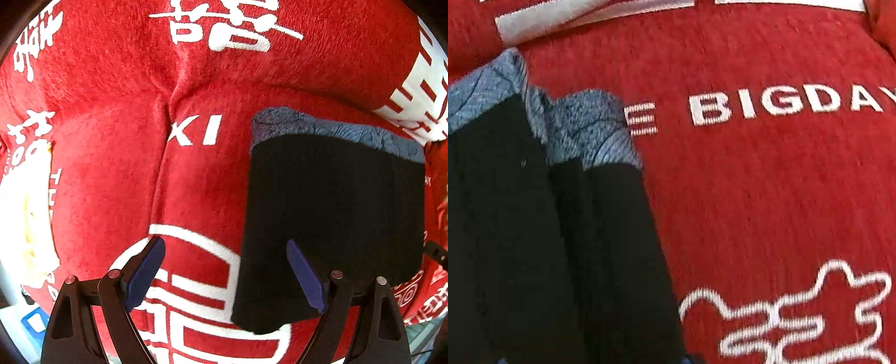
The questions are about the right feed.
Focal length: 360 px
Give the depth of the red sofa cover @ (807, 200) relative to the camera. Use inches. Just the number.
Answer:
8.6
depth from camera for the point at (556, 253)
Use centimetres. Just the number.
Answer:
13.7
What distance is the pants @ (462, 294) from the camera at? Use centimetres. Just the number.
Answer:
12.9
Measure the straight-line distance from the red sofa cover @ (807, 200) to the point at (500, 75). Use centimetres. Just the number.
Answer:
18.5
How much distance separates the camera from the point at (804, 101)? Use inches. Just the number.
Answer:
9.9
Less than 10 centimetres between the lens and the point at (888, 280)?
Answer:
no
